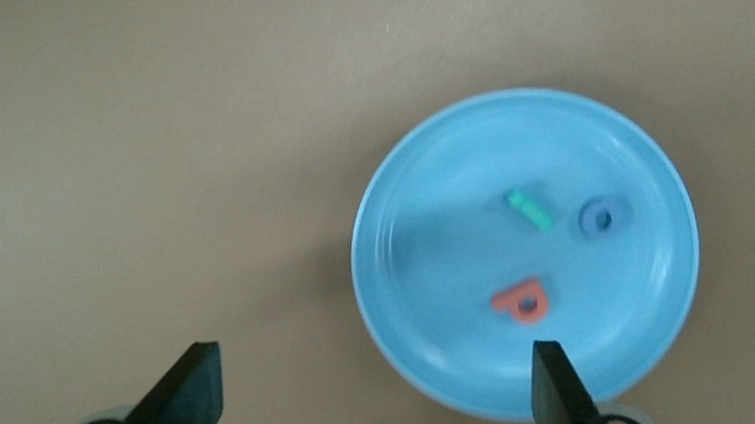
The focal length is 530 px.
What's the sideways correction so the jaws line up with the blue plate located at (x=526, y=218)? [millimeters]
79 to the right
How far back from the lens is the blue plate? [millimeters]
317
how far is the blue plate off the gripper line vertically in the hand cam
[millimeters]
9 up
